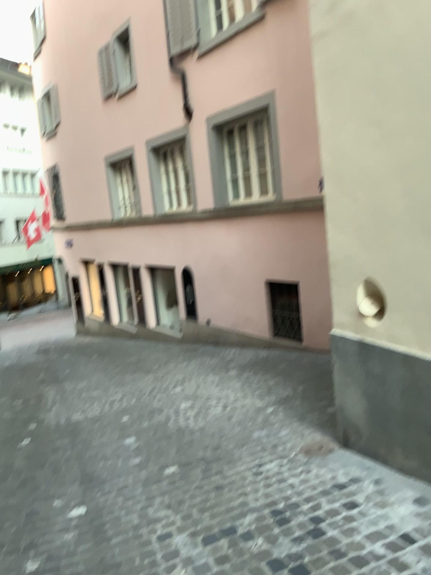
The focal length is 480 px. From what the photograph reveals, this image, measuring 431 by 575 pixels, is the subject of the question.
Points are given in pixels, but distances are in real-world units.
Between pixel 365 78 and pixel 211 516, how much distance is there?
279 centimetres

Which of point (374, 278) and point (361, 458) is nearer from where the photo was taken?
point (374, 278)

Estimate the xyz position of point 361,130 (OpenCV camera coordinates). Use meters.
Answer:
(0.89, -0.96, 2.95)

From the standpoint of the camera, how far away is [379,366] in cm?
313

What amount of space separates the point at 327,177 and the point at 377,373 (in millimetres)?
1355

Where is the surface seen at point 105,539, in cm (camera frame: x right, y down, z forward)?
(-67, 152, 288)

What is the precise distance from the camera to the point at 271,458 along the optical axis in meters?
3.57

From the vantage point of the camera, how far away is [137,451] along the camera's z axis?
4164 millimetres

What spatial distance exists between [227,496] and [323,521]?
0.71 m

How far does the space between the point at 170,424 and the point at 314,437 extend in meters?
1.52

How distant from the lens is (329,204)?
10.8 feet

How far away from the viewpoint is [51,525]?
314 cm

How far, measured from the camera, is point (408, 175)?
2.67 metres

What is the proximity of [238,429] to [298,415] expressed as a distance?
1.84ft

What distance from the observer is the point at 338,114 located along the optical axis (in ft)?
10.2

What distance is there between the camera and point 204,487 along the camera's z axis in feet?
10.8

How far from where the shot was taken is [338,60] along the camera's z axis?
9.90 feet

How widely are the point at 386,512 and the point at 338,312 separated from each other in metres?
1.30

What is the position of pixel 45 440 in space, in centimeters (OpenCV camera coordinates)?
(-171, 154, 477)
